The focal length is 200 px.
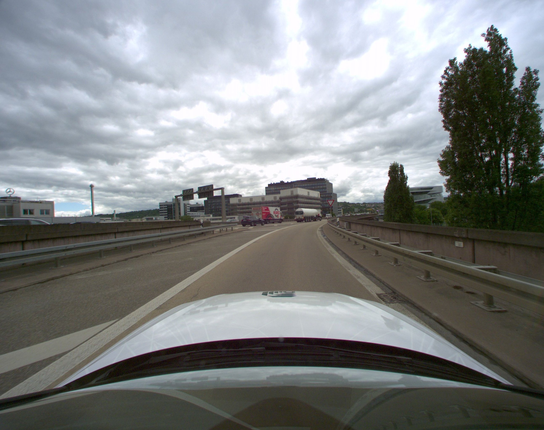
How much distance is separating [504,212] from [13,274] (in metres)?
26.6

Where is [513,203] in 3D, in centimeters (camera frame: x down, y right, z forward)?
(-71, 1604, 1371)

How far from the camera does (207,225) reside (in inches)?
679

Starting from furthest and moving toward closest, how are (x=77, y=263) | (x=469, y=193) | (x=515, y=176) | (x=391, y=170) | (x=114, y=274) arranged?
(x=391, y=170), (x=469, y=193), (x=515, y=176), (x=77, y=263), (x=114, y=274)

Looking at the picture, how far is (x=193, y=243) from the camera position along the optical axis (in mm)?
11869

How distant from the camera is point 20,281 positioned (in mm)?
4794

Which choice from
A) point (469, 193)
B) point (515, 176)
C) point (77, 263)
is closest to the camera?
point (77, 263)

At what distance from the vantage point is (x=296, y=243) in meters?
11.1

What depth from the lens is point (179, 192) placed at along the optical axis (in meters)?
44.5

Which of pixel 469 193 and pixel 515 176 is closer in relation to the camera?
pixel 515 176

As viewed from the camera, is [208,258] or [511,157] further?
[511,157]

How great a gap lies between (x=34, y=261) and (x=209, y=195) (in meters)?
37.0

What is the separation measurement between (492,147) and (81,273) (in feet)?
76.7

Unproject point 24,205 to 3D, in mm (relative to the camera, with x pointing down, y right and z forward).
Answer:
(-2137, -68777, 55774)

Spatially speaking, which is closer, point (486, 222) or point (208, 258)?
point (208, 258)

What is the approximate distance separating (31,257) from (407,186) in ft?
199

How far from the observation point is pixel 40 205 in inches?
2319

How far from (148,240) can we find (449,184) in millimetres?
21633

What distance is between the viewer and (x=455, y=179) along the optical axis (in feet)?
51.6

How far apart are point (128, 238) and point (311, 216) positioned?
157ft

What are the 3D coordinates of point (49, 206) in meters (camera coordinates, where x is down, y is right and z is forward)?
(-2.16, -67.81, 60.90)

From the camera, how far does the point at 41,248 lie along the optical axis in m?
6.35

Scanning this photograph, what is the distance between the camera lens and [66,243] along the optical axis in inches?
278
